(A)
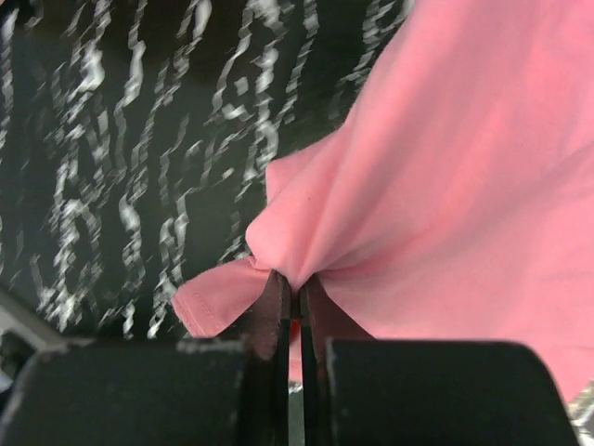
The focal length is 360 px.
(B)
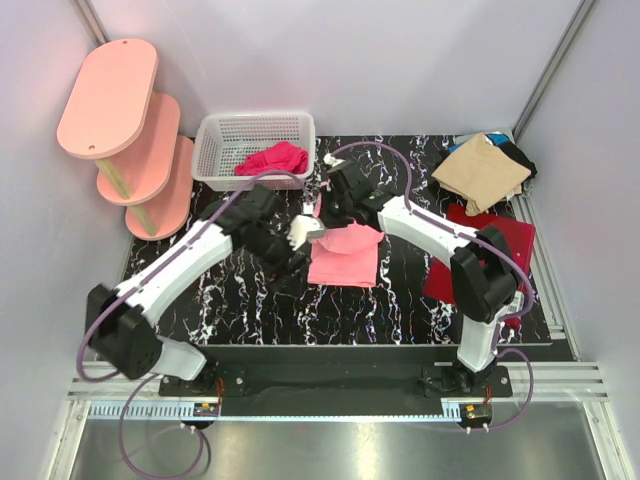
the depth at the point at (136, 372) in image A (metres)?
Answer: Roughly 0.032m from the viewpoint.
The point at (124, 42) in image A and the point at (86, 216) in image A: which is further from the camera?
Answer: That would be the point at (86, 216) in image A.
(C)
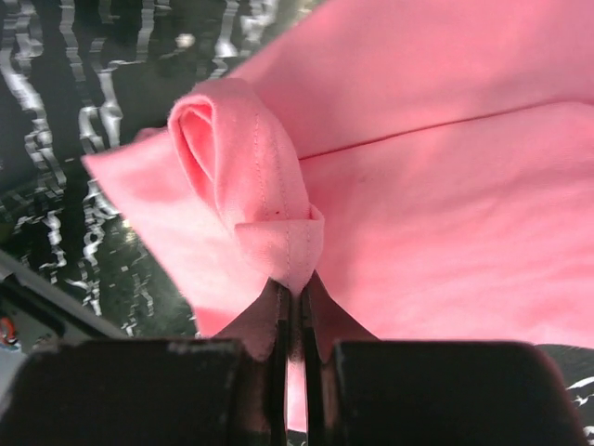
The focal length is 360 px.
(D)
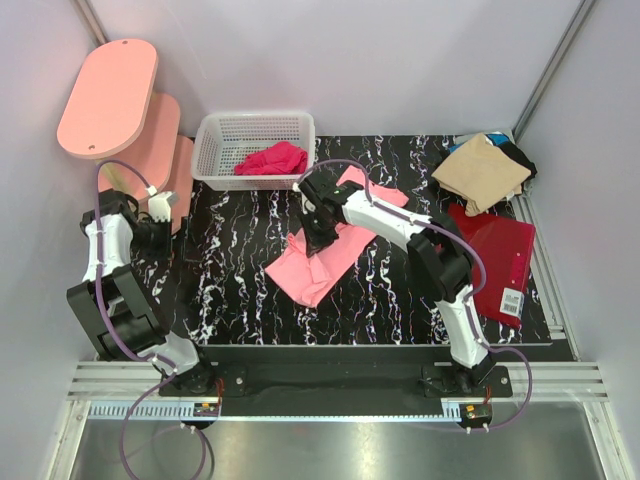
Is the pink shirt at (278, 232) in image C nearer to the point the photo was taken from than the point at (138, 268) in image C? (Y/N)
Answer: Y
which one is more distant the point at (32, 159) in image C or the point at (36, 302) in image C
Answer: The point at (36, 302) in image C, I'd say.
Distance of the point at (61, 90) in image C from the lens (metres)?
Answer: About 0.203m from the camera.
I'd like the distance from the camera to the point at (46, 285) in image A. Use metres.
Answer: Depth: 0.420m.
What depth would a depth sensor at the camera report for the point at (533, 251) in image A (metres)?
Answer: Around 0.210m.
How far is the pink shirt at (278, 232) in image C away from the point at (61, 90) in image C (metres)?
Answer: My estimate is 0.176m.
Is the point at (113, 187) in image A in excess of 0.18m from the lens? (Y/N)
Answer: Y
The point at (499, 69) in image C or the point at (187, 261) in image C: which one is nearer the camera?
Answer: Should be the point at (499, 69) in image C.
